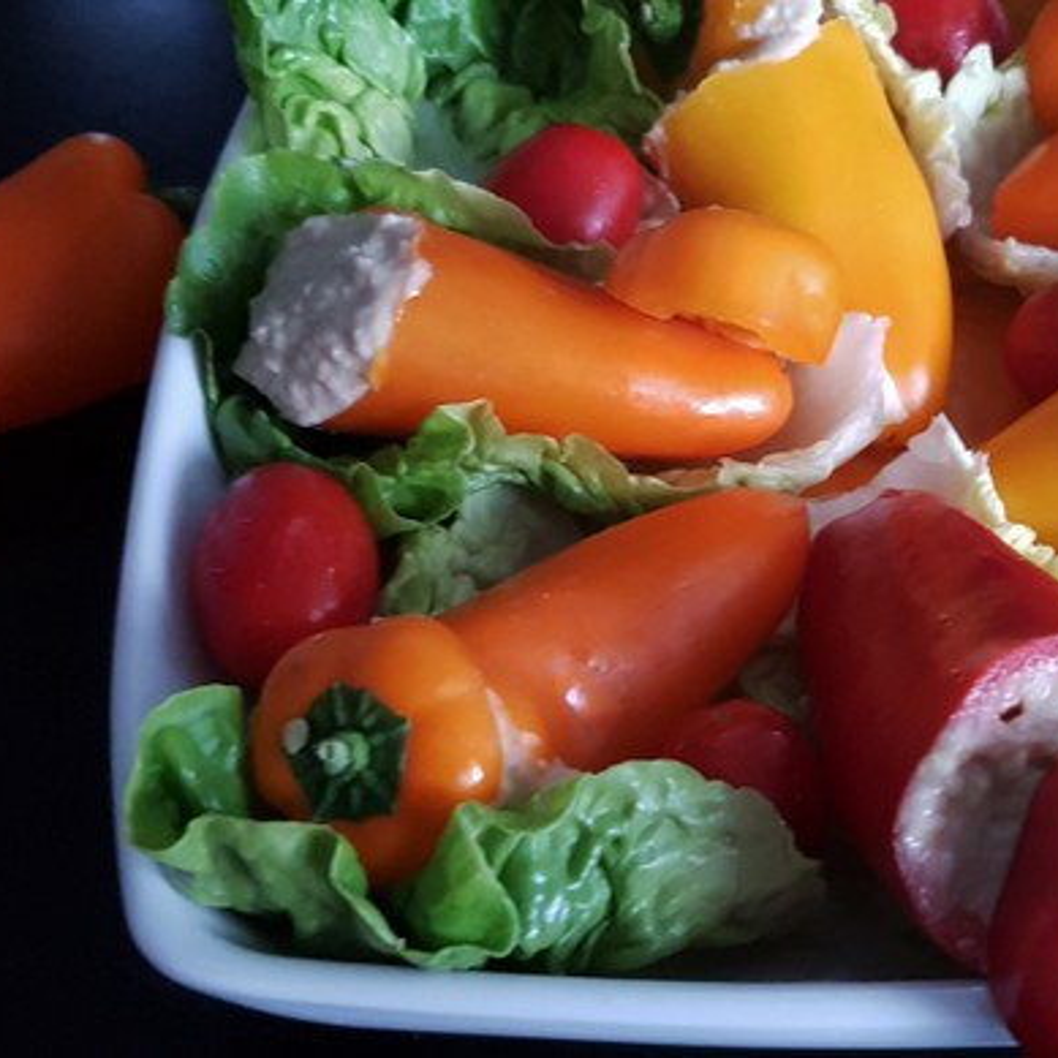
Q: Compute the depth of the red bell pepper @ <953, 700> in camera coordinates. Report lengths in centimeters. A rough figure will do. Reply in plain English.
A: The distance between the lens and the red bell pepper @ <953, 700> is 37 cm.
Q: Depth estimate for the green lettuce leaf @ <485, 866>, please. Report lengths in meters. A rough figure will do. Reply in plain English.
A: The z-distance from the camera to the green lettuce leaf @ <485, 866> is 0.36 m.
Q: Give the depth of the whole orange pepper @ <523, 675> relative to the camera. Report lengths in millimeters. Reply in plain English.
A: The distance between the lens and the whole orange pepper @ <523, 675> is 393 mm.
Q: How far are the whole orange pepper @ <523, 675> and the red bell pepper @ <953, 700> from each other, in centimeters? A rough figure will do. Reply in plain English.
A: Measured point to point, the whole orange pepper @ <523, 675> and the red bell pepper @ <953, 700> are 6 cm apart.
